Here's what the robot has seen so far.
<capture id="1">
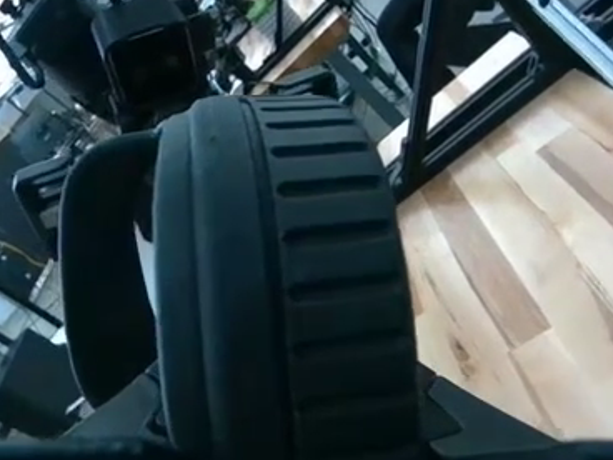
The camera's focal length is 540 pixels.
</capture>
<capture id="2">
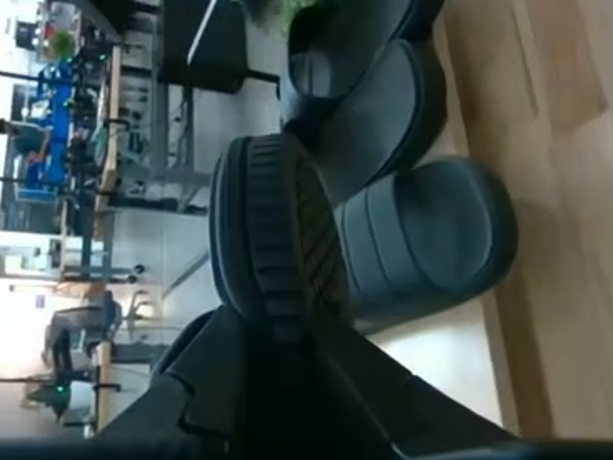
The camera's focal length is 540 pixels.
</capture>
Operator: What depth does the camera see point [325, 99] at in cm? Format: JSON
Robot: {"value_cm": 47.3}
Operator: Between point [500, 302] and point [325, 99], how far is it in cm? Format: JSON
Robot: {"value_cm": 21.6}
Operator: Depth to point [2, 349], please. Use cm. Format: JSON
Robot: {"value_cm": 365.4}
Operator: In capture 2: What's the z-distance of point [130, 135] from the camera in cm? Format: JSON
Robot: {"value_cm": 358.5}
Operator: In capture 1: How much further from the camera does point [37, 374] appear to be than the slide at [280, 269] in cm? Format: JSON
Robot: {"value_cm": 329.4}
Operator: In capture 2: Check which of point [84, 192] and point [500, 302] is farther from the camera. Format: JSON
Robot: {"value": "point [84, 192]"}
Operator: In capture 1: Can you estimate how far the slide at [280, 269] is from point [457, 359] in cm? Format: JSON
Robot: {"value_cm": 52.0}
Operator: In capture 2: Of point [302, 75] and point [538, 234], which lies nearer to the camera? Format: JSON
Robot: {"value": "point [538, 234]"}
